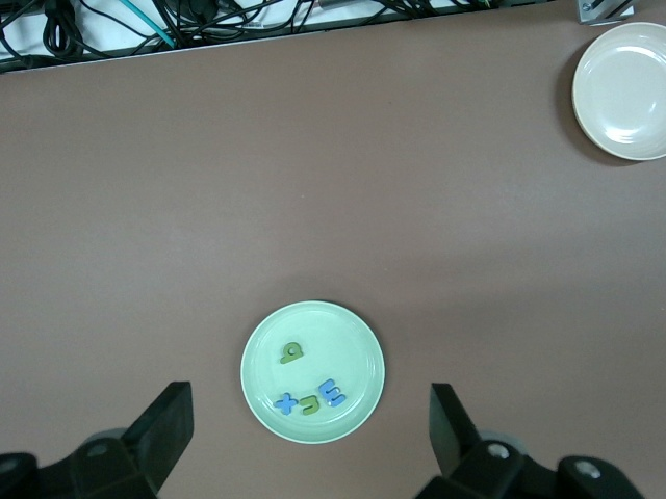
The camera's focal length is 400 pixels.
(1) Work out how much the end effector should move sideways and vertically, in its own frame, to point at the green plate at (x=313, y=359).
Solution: 2.3 centimetres to the left; 12.6 centimetres down.
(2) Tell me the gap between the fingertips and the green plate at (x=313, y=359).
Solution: Approx. 42.9 centimetres.
